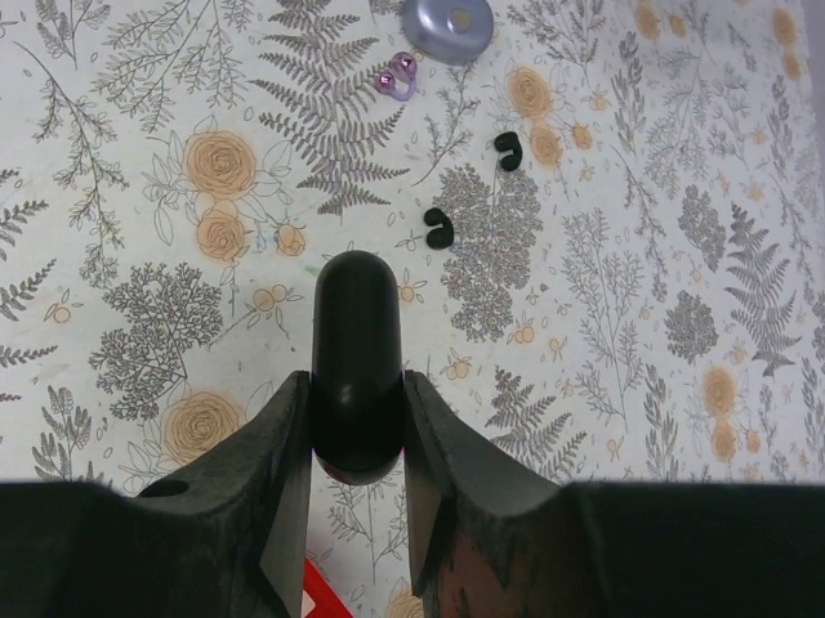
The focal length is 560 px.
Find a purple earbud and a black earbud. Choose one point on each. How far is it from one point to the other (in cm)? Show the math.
Purple earbud: at (402, 63), depth ≈ 35.6 cm
Black earbud: at (505, 144), depth ≈ 38.4 cm
Offset in the image plane ≈ 8.5 cm
Depth offset = 38.4 − 35.6 = 2.8 cm
Straight-line distance = √(offset in the image plane² + depth offset²) = √(8.5² + 2.8²) = 8.9 cm
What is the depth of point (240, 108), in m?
0.322
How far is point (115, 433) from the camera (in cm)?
27.8
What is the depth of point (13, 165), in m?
0.273
